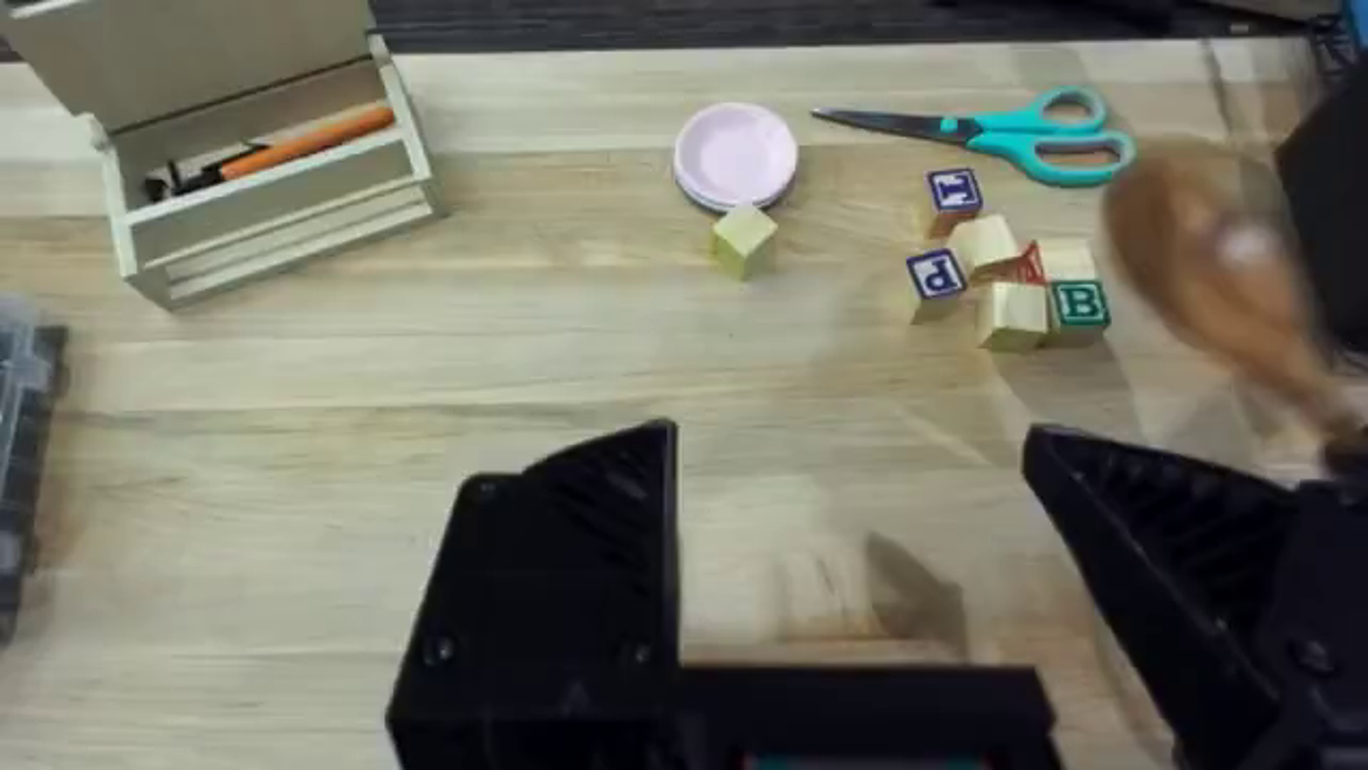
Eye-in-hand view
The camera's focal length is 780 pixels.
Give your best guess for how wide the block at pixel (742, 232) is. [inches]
1.4
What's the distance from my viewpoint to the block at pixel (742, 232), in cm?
47.1
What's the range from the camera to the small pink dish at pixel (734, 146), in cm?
52.7
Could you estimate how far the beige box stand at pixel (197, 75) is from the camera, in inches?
19.1
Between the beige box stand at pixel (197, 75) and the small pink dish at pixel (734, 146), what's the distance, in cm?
34.2
